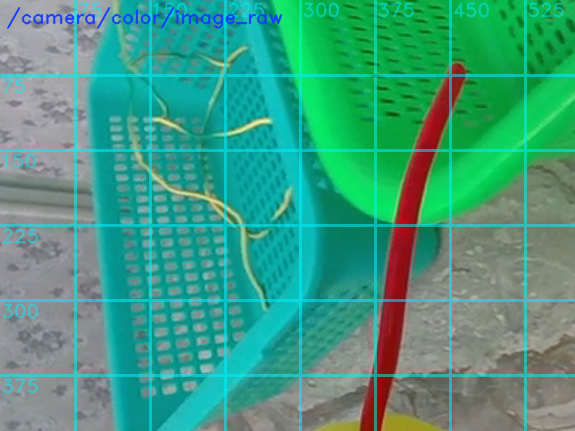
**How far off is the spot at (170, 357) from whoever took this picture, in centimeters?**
44.9 centimetres.

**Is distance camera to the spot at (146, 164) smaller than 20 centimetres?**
no

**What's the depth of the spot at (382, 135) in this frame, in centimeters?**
It's about 24.6 centimetres away.

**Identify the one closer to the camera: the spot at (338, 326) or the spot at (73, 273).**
The spot at (338, 326) is the nearer one.

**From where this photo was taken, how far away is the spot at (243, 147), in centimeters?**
I'd say 53.0 centimetres.

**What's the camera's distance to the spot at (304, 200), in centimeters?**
About 24.1 centimetres from the camera.

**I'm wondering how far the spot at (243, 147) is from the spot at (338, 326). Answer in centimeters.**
Close to 22.7 centimetres.

